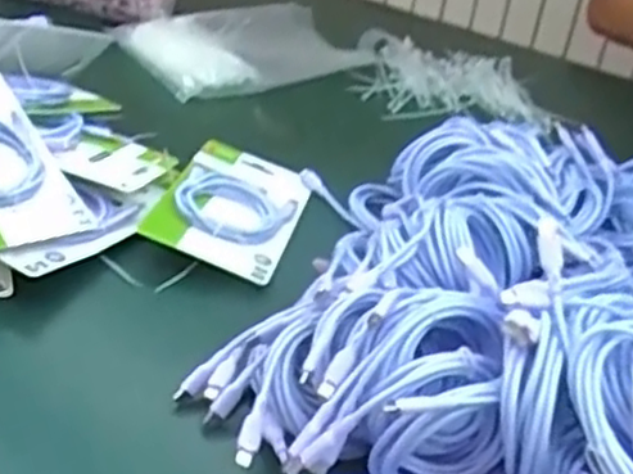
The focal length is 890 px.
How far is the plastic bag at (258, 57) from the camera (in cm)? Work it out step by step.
Endpoints: (113, 31), (372, 62)
Physical span ≈ 28.9 cm
Span in pixels = sqrt((372 - 113)^2 + (62 - 31)^2) = 261 px
Distance from the camera = focal length * physical span / span in pixels = 890 * 28.9 / 261 = 98.5 cm
